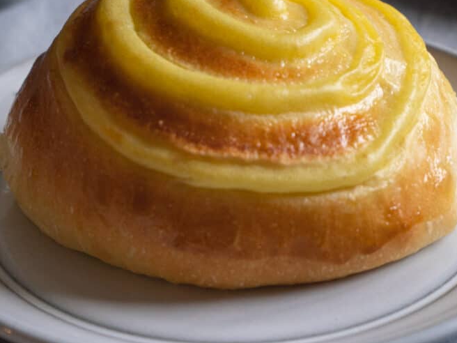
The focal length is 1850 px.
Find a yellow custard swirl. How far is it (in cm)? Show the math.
Pixel: (246, 77)
Edge pixels: (54, 47), (423, 99)
Size in pixels = sqrt((423 - 54)^2 + (99 - 47)^2) = 373 px
True size: about 8.7 cm
Distance from the camera = focal length * true size / size in pixels = 1850 * 8.7 / 373 = 43.2 cm
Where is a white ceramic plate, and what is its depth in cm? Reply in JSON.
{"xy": [244, 323], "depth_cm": 41.7}
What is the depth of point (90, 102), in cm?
43.7
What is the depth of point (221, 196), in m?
0.422
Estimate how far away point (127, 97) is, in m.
0.432
